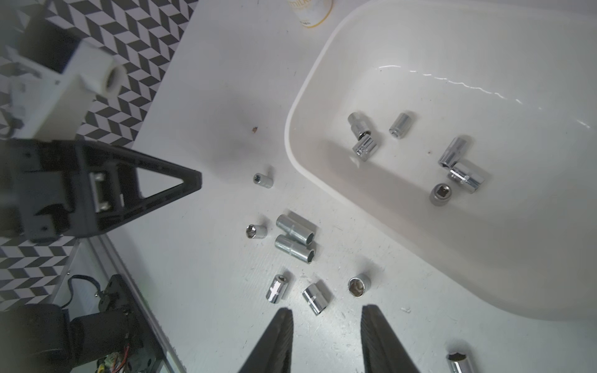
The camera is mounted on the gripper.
A lid slides in horizontally and hides the short socket located at (274, 294) only after hiding the small socket located at (401, 126). From which side of the image does it enter: right or left?
Right
In Hebrew reading order, which of the short socket located at (274, 294) or the small socket located at (401, 126) would be read first?
The small socket
Suppose the image is rotated 180 degrees. Which of the small socket located at (401, 126) or the short socket located at (274, 294) would end up nearer the top edge?
The short socket
